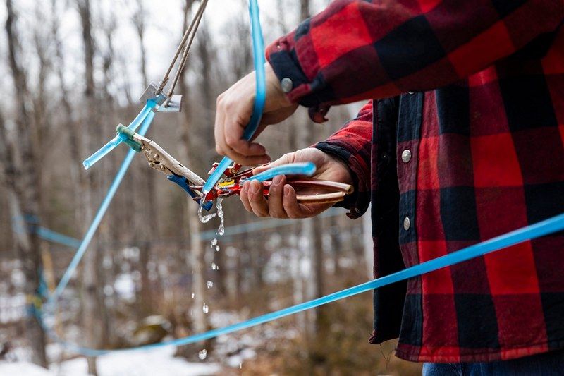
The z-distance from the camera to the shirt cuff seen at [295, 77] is 84.8 cm.
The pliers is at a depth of 110.7 cm.
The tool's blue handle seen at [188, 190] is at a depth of 109.0 cm.
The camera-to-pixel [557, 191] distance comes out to 87.0 cm.
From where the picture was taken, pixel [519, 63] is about 88.5 cm away.
